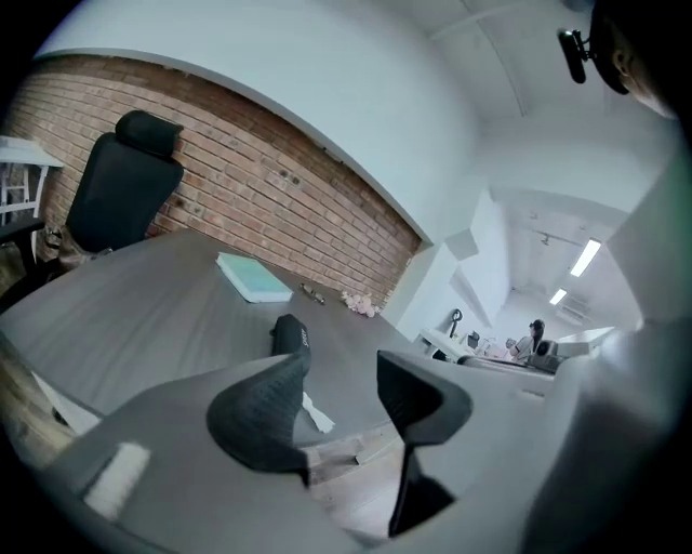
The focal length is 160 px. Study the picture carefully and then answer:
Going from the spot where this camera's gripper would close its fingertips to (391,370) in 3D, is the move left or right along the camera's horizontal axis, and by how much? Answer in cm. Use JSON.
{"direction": "right", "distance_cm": 2.4}

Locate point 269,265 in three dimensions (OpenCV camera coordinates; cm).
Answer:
(-36.1, -4.1, 77.9)

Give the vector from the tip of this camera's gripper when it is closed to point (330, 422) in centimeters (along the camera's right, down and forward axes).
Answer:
(-2.5, 17.1, 8.5)

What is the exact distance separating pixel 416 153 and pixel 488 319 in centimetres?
452.0

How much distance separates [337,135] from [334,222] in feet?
1.47

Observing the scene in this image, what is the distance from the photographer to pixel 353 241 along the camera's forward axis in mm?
1004

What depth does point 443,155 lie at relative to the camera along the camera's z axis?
943 millimetres

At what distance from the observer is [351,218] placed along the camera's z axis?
945 millimetres

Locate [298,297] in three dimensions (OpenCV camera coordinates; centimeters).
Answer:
(-16.5, 9.0, 61.3)

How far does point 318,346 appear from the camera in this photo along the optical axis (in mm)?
380

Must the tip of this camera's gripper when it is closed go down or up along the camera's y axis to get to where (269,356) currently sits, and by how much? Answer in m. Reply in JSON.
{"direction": "down", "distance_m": 0.098}

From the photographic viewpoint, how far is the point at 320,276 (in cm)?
97.9

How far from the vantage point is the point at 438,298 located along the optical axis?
136.6cm

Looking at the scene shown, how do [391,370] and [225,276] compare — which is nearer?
[391,370]

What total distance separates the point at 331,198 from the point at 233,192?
0.50 meters

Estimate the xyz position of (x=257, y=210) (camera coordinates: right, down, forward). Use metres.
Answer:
(-0.402, -0.304, 0.706)

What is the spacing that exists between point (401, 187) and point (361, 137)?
365 millimetres

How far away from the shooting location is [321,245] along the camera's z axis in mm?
917

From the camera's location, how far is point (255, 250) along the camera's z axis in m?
0.76

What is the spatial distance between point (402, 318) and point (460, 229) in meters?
0.80

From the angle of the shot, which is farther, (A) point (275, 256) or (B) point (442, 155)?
(B) point (442, 155)

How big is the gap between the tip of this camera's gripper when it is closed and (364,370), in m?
0.34

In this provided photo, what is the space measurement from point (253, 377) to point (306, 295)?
2.014ft

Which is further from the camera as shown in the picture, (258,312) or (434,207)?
(434,207)

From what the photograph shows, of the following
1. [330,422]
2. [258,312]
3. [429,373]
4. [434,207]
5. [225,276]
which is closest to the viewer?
[429,373]

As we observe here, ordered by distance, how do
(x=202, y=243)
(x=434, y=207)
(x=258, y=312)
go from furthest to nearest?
1. (x=434, y=207)
2. (x=202, y=243)
3. (x=258, y=312)

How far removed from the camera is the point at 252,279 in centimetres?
44.9
